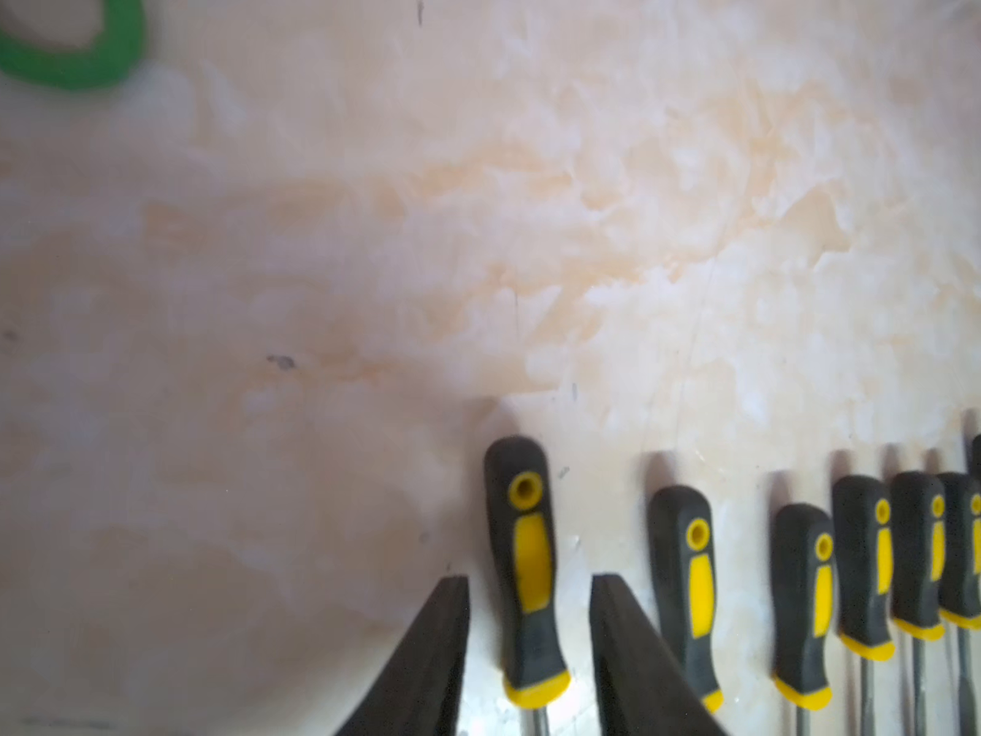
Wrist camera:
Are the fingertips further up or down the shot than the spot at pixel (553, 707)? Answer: up
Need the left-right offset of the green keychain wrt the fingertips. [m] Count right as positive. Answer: -0.088
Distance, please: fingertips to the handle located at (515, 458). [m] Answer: 0.029
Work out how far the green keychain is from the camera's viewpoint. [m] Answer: 0.084
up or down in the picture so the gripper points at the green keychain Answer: up
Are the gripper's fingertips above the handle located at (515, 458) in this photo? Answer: no
